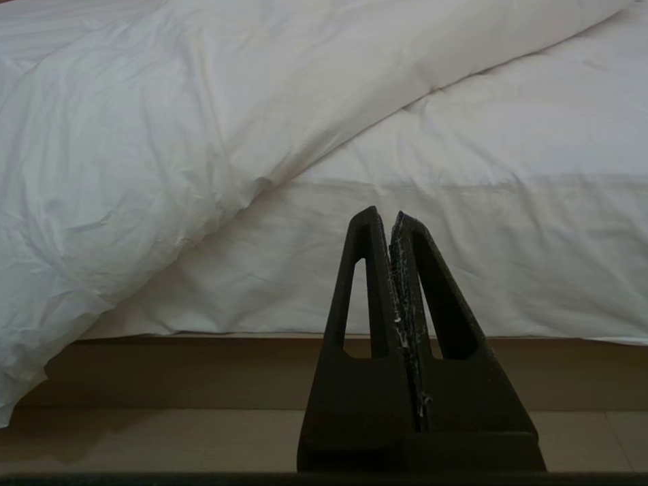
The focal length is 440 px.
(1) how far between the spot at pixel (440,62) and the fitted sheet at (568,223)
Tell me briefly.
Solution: 25.5 cm
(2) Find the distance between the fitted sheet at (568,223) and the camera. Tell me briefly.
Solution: The camera is 46.0 cm from the fitted sheet at (568,223).
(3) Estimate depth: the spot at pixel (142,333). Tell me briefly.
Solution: 60.3 cm from the camera.
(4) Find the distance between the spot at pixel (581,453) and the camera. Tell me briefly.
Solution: About 74.9 cm from the camera.
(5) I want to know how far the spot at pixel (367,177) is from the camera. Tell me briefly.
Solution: That's 47.6 cm.
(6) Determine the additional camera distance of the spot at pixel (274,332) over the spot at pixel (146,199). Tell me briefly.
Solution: The spot at pixel (274,332) is 15.0 cm farther back.
